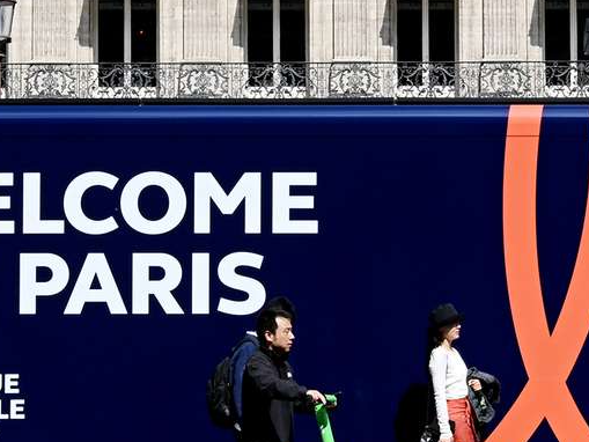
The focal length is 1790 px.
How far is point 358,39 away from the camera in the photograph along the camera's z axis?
29758 millimetres

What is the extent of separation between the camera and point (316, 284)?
39.1ft

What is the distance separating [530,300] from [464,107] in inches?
54.0

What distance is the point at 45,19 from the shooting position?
30.1 m

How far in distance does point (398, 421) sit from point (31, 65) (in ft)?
62.1

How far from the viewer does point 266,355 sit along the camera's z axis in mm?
10360

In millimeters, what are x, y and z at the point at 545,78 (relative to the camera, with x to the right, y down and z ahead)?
(4141, -2360, 29414)

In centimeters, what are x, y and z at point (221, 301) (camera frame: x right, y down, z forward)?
(-49, 54, 1193)

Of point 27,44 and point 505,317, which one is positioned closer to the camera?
point 505,317

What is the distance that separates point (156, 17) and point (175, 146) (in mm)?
18546

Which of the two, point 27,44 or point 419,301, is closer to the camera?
point 419,301

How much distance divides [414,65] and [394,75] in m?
0.39

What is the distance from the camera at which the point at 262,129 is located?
11.9 m

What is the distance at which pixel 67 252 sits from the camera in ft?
39.3

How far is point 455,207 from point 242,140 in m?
1.49

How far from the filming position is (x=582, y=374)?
11771mm

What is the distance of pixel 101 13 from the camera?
99.7 ft

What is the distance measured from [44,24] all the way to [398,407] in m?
19.4

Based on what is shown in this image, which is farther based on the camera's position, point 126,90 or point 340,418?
point 126,90

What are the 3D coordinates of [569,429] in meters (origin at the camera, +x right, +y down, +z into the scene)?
(1.82, 1.38, 11.75)

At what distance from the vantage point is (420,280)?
1191 cm
